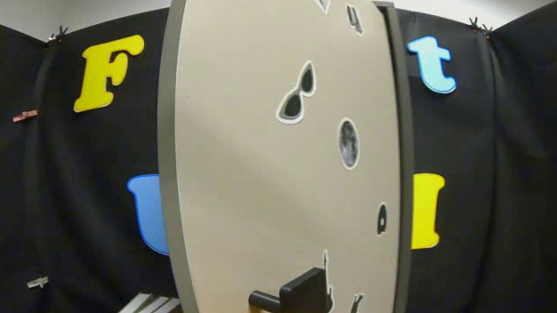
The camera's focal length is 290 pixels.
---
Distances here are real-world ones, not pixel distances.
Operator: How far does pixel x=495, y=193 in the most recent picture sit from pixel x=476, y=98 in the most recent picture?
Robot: Around 41.0cm, point to point.
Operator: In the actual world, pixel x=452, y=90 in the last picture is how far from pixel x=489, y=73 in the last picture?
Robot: Around 21.3cm.
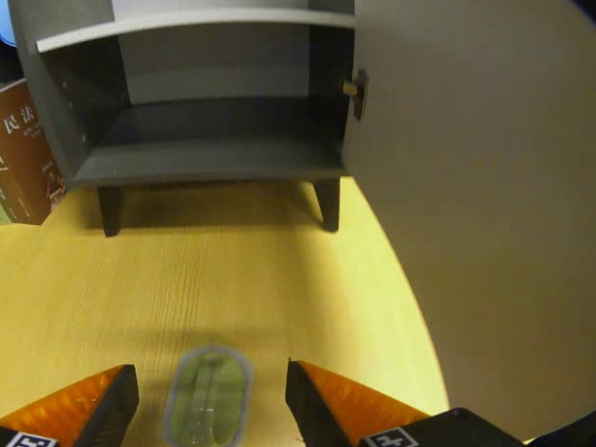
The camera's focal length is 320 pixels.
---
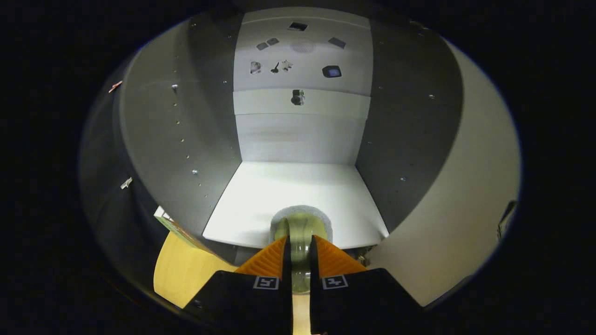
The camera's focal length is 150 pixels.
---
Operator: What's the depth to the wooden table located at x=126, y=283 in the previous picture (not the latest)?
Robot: It's roughly 35.4cm from the lens.
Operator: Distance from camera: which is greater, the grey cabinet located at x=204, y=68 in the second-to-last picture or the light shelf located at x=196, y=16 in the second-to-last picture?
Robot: The grey cabinet is the farther one.
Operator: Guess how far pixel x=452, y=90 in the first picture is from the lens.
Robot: The camera is 86.9cm from pixel x=452, y=90 in the first picture.
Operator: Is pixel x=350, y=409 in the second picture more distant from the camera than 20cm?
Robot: nope
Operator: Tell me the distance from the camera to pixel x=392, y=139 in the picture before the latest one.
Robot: It's about 26.0cm away.
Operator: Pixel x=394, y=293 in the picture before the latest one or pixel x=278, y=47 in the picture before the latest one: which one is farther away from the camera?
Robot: It's pixel x=278, y=47 in the picture before the latest one.
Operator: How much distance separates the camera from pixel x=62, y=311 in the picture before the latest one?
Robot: Around 30.4cm.
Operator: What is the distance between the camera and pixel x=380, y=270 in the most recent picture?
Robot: The depth is 6.5cm.
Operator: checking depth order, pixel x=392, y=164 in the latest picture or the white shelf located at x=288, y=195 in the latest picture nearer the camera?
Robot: Pixel x=392, y=164 in the latest picture is closer to the camera.
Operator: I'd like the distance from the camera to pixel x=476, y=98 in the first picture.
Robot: It's about 85.9cm away.
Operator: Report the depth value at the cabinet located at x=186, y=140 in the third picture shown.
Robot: I'd estimate 18.8cm.
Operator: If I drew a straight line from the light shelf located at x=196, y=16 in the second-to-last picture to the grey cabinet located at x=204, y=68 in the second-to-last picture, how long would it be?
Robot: Around 34.0cm.
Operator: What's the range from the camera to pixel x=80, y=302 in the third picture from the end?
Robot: 78.2cm or so.
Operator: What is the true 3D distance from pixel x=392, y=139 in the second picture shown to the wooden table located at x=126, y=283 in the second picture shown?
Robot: 35.2cm
